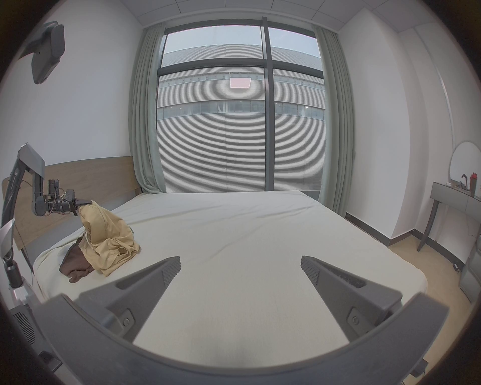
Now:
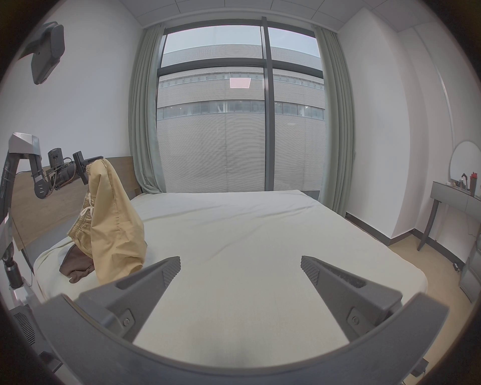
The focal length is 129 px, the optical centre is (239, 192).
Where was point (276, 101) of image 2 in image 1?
[276, 101]
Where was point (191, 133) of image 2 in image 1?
[191, 133]
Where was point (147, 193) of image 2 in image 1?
[147, 192]
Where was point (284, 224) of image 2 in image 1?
[284, 224]
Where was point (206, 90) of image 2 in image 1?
[206, 90]
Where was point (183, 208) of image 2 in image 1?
[182, 208]
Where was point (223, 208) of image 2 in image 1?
[223, 208]
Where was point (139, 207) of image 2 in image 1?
[138, 207]
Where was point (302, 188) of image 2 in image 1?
[302, 188]
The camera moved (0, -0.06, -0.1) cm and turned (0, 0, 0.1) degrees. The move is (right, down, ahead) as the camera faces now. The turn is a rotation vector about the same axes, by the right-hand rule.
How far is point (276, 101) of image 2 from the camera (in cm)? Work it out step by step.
Same point in image 1: (276, 101)
Lens distortion: too large to triangulate
Estimated depth: about 129.2 cm
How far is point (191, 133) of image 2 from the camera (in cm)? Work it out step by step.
Same point in image 1: (191, 133)
Lens distortion: too large to triangulate
Estimated depth: about 141.5 cm
